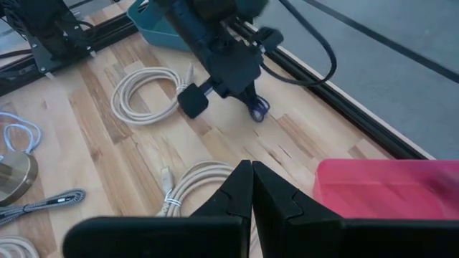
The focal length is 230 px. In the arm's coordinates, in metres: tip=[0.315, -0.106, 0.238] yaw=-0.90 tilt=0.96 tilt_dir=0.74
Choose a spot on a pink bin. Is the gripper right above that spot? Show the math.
Pink bin: pixel (376, 189)
Where the gripper would land: (256, 245)
Offset right in the picture ≈ 0.178 m
Offset up in the picture ≈ 0.070 m
Picture right, in the arm's axes = (cos(yaw), sin(yaw)) = (cos(-0.90), sin(-0.90)) = (0.622, -0.783)
Picture up, in the arm's axes = (-sin(yaw), cos(yaw)) = (0.783, 0.622)
Move = offset right × picture right + offset up × picture up = 0.178 × (0.622, -0.783) + 0.070 × (0.783, 0.622) = (0.166, -0.096) m
New position = tip + move = (0.315, -0.106) + (0.166, -0.096) = (0.481, -0.202) m
Length of the move = √(0.166² + (-0.096)²) = 0.192 m
Lined up (within 0.02 m)? 0.192 ≥ 0.02, so no
